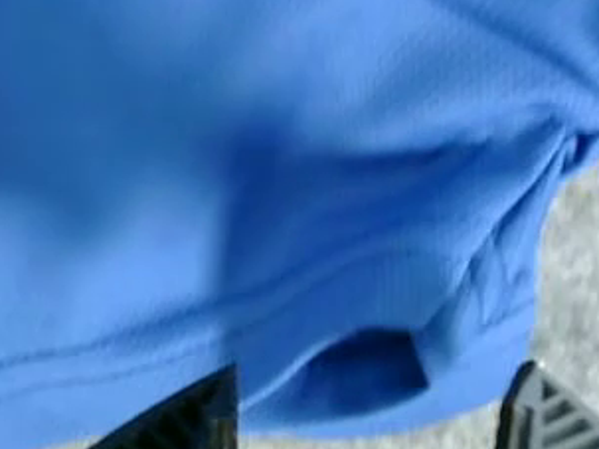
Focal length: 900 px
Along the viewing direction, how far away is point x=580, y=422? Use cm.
The camera is 11.1 cm from point x=580, y=422.
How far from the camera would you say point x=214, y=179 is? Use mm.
Looks like 152 mm.
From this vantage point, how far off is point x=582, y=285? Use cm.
16.3 cm or so.
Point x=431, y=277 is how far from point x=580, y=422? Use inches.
1.6 in
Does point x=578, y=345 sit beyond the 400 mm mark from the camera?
no
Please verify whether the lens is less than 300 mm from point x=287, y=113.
yes
